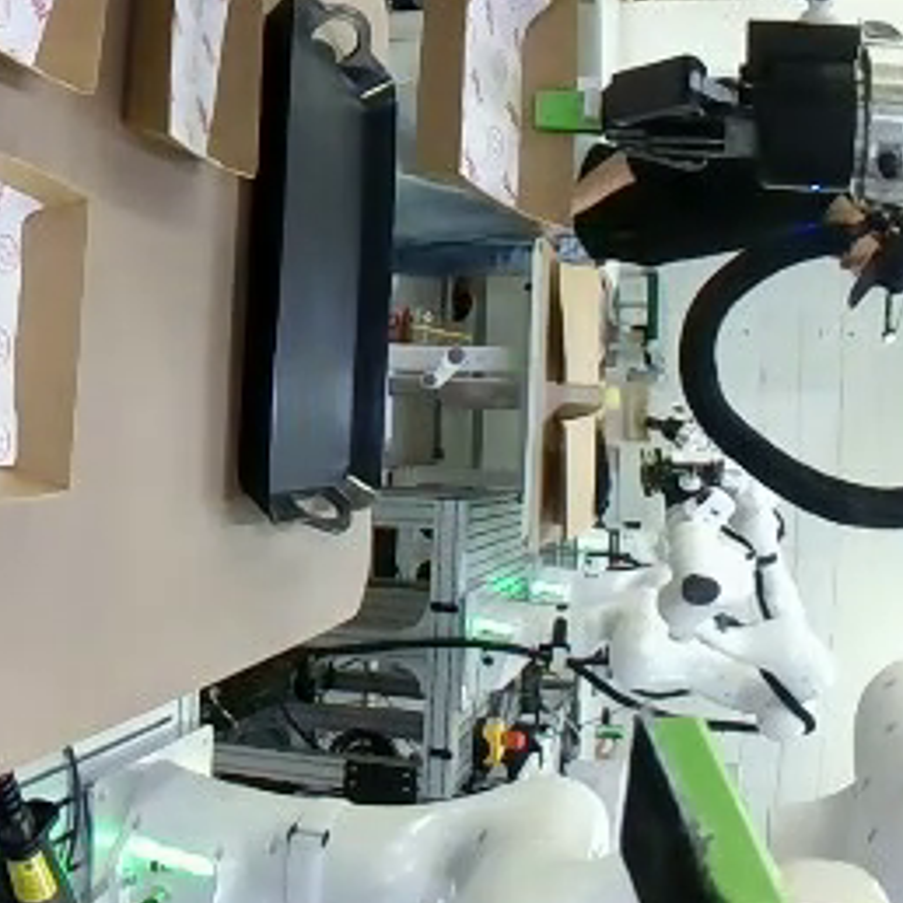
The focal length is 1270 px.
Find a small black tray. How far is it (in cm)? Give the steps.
Position in the image: (327, 117)
Edges: (307, 518), (328, 8)
Apparent size = sqrt((328 - 307)^2 + (518 - 8)^2) = 510 px
Physical size: about 40.7 cm
Distance from the camera = focal length * physical size / apparent size = 1270 * 40.7 / 510 = 101.4 cm
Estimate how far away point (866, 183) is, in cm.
62.2
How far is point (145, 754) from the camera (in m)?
1.038
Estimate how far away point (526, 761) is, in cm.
287.7
